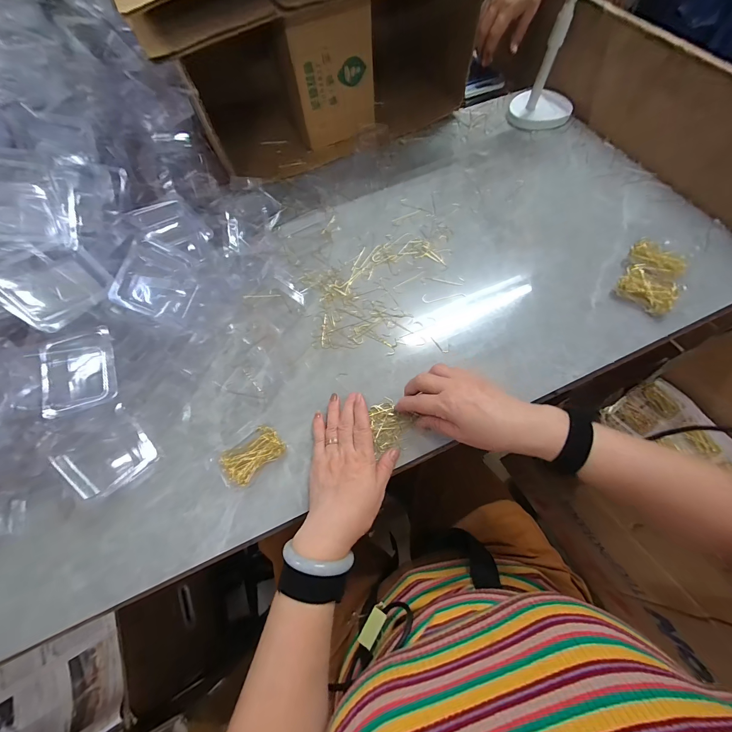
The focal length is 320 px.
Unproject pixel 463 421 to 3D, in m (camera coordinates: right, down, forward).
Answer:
(0.099, 0.056, 0.320)

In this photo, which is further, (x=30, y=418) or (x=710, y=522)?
(x=30, y=418)

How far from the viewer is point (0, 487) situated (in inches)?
14.08

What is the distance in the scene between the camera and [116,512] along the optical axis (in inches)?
14.34

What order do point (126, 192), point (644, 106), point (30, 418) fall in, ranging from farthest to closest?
point (644, 106) → point (126, 192) → point (30, 418)

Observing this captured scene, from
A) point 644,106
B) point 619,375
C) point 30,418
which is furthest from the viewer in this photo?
point 619,375

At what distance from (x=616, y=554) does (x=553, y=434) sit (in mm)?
521

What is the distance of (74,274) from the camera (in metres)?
0.375

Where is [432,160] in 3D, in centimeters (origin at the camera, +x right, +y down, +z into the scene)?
(13.1, -40.5, 62.5)

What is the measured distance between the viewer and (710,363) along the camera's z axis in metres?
0.598

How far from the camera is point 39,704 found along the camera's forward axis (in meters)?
0.575

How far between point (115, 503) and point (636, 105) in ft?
3.522

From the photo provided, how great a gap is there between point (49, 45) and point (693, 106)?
96.1cm

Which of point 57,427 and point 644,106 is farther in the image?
point 644,106

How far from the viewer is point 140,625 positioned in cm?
65.6

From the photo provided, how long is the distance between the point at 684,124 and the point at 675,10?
52.1cm

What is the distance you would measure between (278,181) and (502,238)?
0.421 meters

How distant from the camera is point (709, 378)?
0.618m

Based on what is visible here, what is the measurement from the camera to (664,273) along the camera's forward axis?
45.9 cm

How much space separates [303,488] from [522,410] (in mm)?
253

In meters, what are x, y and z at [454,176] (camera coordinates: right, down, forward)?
(0.167, -0.359, 0.599)

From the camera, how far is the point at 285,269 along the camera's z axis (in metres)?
0.506

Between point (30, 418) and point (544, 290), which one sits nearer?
point (30, 418)
